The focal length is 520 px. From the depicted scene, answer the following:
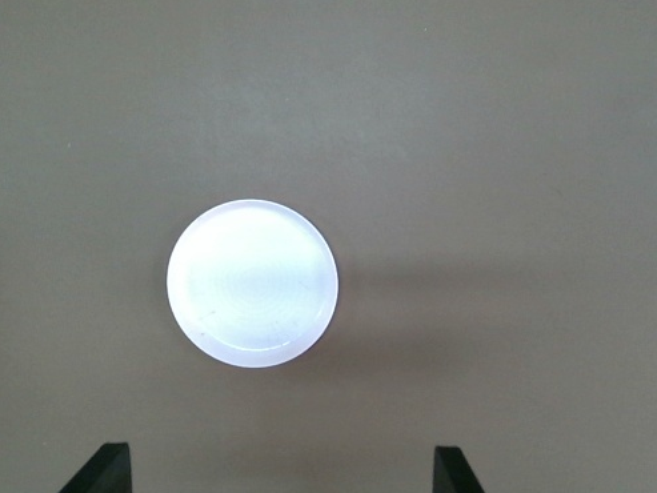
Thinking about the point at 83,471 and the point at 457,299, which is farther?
the point at 457,299

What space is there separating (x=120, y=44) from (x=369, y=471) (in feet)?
1.775

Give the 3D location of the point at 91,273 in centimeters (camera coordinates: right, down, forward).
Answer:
(-26.4, 3.1, 56.7)

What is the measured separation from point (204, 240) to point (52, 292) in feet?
0.609

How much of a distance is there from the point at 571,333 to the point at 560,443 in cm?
12.8

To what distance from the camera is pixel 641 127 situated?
54.6 cm

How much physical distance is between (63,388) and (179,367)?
0.139 m

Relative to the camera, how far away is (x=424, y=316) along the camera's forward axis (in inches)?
22.33

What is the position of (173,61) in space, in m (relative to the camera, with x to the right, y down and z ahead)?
(-0.162, -0.193, 0.544)

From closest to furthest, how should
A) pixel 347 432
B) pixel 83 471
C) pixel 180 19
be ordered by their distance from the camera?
1. pixel 83 471
2. pixel 180 19
3. pixel 347 432

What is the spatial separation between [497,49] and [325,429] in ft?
1.477

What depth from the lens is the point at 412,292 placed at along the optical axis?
0.565 metres

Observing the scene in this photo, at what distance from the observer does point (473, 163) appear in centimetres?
55.2

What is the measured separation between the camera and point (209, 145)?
552 millimetres

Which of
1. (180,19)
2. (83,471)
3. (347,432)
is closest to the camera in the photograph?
(83,471)

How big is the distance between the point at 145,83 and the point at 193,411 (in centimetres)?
36.4

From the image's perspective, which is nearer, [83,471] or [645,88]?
[83,471]

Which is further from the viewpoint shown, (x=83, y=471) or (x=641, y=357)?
(x=641, y=357)

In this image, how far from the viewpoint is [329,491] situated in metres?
0.586

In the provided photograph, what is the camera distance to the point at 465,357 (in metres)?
0.570

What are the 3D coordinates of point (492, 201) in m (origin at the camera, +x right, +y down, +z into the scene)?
(0.175, -0.047, 0.555)

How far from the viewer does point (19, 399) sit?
58.1 centimetres

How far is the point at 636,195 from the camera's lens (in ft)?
1.814
